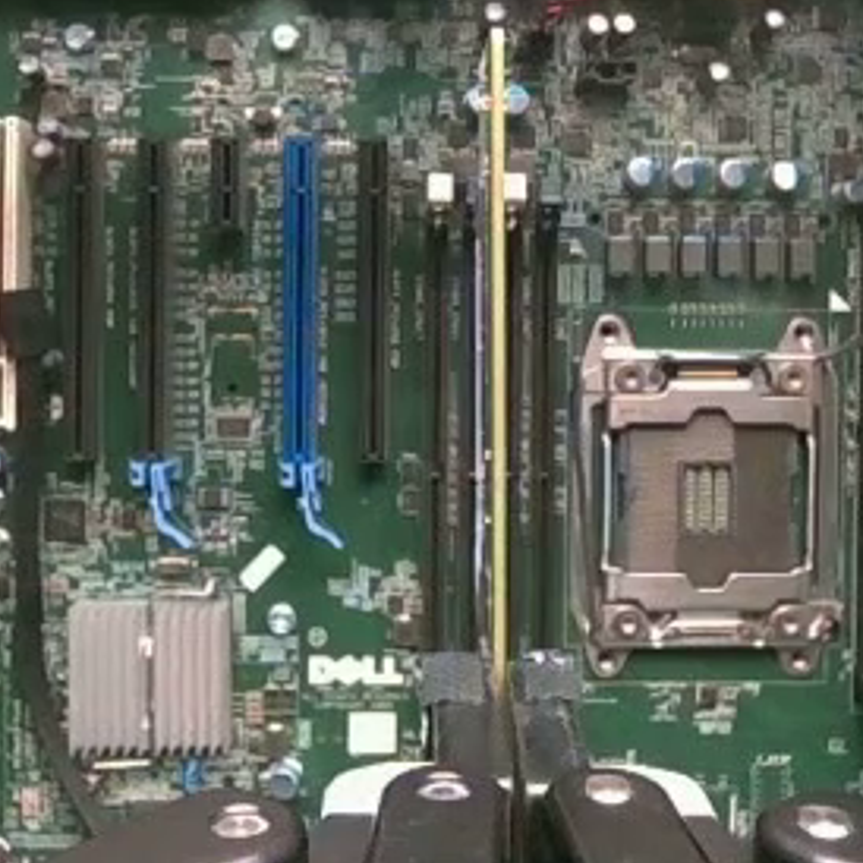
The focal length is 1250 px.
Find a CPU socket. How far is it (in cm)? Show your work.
Position in the image: (703, 514)
Opposite edges: (707, 354), (707, 647)
Apparent size = 647 − 354 = 293 px
True size ≈ 8.3 cm
Depth = focal length × true size / apparent size = 1250 × 8.3 / 293 = 35.4 cm
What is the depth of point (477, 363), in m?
0.35
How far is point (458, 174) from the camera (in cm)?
35.3
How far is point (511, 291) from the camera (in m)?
0.35
